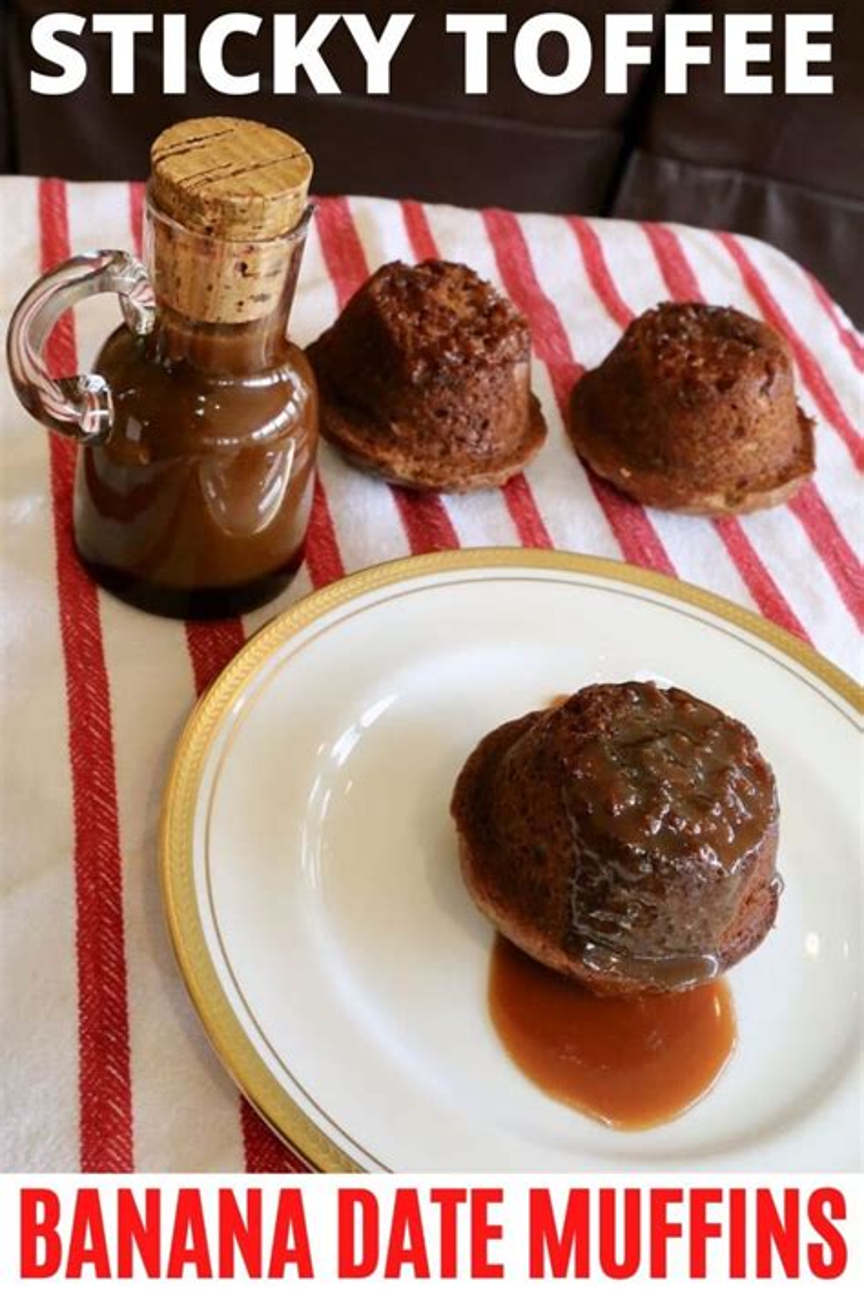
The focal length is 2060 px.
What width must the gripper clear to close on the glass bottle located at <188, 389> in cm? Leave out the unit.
7.2
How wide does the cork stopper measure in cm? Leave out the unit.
3.2
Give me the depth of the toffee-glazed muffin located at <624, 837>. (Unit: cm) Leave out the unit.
44.6
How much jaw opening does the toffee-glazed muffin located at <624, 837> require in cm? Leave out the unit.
7.5
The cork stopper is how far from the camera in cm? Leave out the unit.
44.9
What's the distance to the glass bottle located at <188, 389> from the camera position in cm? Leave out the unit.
48.5
